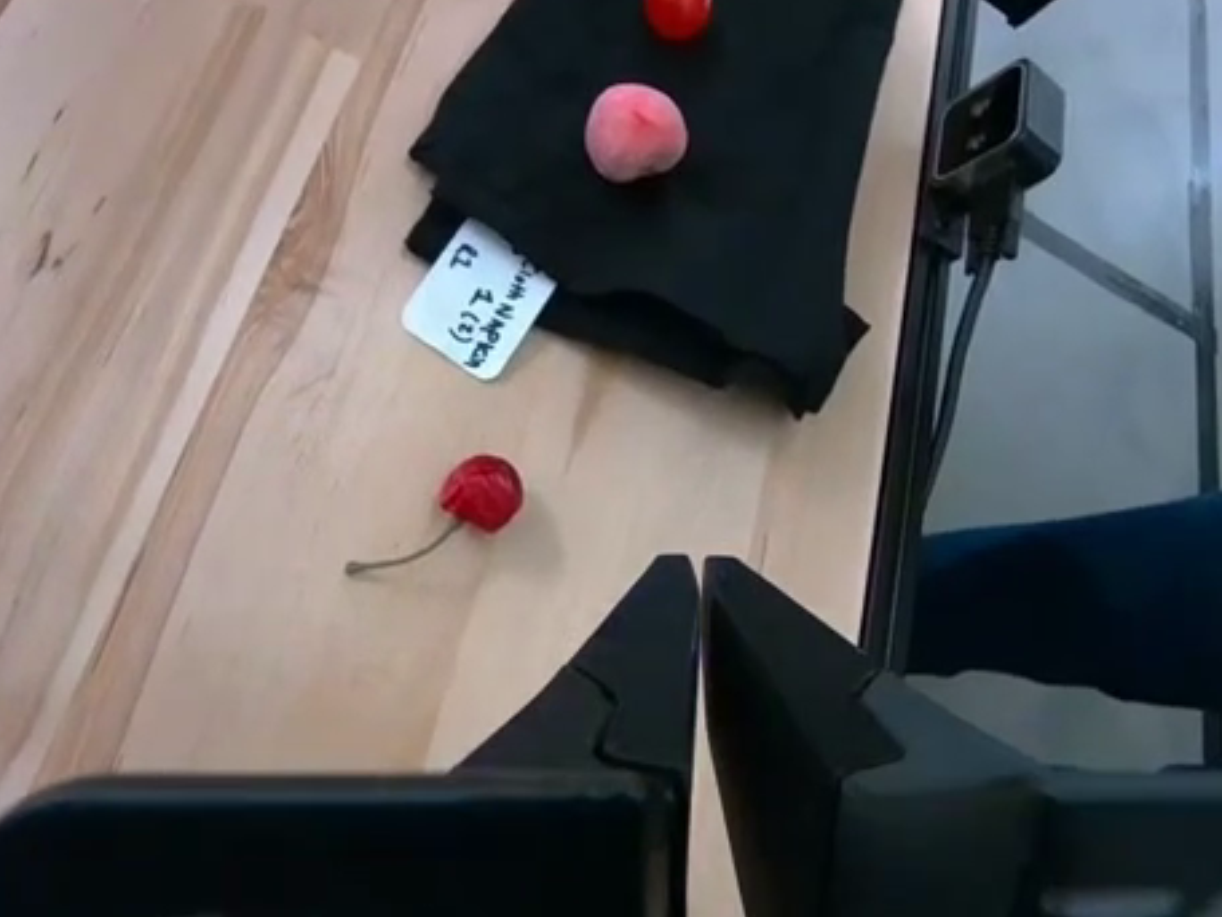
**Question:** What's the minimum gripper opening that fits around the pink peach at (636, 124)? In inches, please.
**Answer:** 1.3

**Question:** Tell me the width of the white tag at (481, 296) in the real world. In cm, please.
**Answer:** 3.5

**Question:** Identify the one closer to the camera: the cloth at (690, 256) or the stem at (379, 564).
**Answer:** stem

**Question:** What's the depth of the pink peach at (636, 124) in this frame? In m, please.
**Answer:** 0.289

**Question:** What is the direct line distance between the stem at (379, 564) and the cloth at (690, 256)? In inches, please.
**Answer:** 5.6

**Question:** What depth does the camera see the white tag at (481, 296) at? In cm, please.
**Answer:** 27.9

